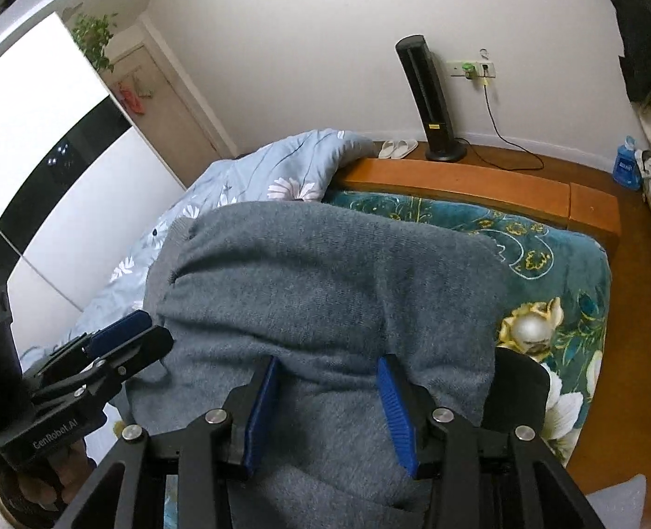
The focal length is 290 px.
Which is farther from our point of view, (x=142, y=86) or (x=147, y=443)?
(x=142, y=86)

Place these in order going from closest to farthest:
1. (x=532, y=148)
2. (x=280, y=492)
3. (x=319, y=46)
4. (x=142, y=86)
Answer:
(x=280, y=492) < (x=532, y=148) < (x=319, y=46) < (x=142, y=86)

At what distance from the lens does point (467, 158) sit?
1.343m

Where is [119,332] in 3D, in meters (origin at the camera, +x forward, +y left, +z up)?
(0.168, 0.154, -0.047)

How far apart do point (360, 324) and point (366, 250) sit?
2.9 centimetres

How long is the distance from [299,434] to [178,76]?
357.0 centimetres

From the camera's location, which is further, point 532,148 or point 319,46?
point 319,46

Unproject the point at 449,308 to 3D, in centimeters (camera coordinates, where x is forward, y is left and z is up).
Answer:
(10.3, -4.8, -1.6)

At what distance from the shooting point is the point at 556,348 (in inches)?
10.69

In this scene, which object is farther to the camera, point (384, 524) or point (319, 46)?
point (319, 46)

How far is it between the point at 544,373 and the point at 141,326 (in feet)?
1.038

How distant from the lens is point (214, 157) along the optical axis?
10.336ft

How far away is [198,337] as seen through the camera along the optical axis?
5.38 inches

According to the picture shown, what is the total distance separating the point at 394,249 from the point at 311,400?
0.068m

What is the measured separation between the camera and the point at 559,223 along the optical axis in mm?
383

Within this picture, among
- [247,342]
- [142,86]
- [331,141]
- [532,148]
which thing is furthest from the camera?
[142,86]

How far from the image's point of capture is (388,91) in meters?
1.490

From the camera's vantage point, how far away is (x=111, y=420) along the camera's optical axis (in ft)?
1.618

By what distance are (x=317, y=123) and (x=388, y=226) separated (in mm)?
2256

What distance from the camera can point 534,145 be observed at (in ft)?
3.709

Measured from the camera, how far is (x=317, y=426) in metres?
0.096

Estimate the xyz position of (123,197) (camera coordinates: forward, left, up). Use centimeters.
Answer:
(138.6, 121.3, 43.3)
